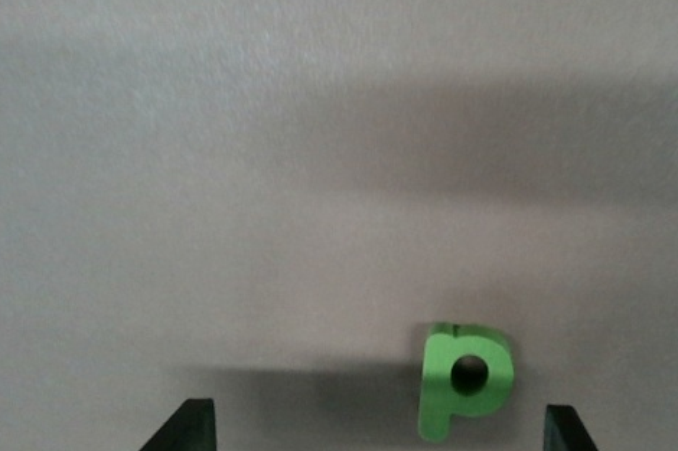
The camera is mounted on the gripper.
In the tool frame, the up-or-down offset from the tool line to the green letter at x=466, y=378 is 19 mm up.
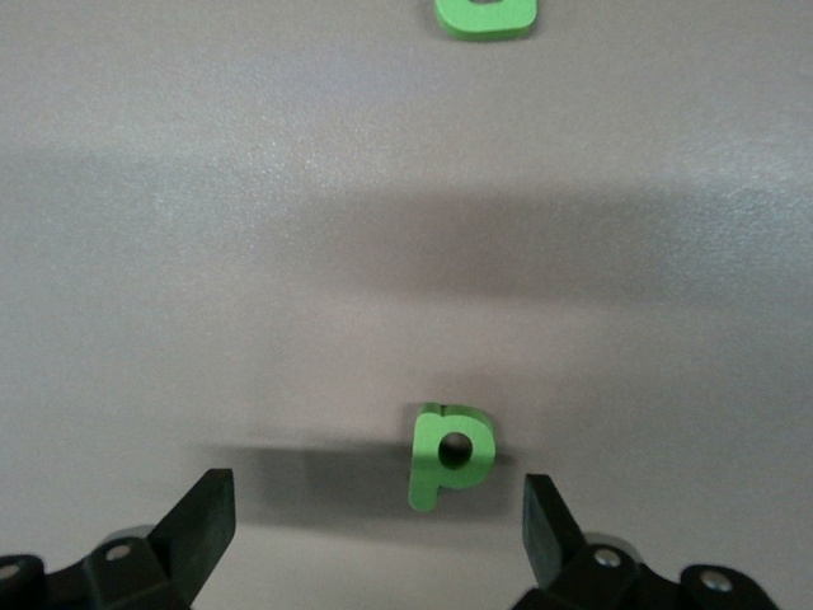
In the tool frame, the up-or-down offset from the tool line to the green letter at x=436, y=470 is 17 mm up.
